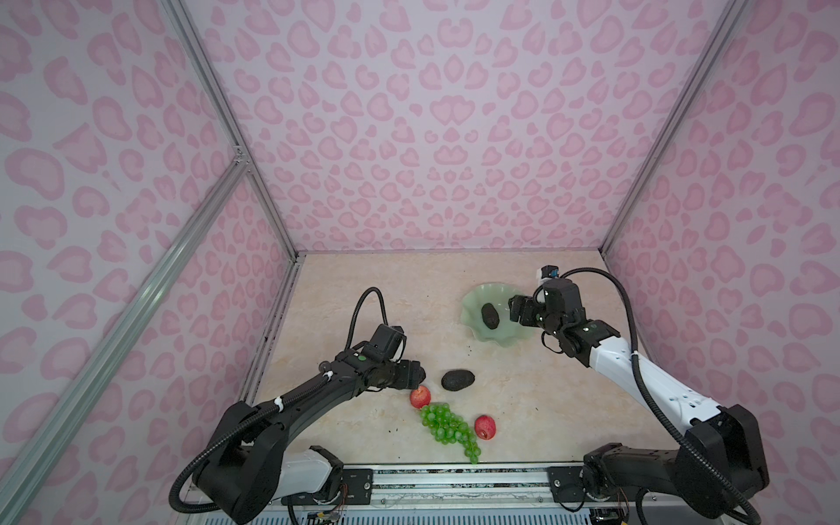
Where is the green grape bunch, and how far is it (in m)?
(447, 428), 0.794 m
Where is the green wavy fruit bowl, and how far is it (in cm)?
(508, 332), 99.6 cm
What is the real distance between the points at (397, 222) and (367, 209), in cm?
11.6
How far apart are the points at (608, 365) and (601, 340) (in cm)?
4.6
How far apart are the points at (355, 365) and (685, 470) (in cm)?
51.9
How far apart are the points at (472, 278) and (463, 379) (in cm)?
39.7
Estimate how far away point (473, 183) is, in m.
1.06
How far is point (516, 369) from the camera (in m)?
0.94
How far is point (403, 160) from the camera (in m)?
1.00
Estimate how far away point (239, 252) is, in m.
0.96
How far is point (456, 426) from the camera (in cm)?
80.6
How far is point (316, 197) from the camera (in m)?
1.08
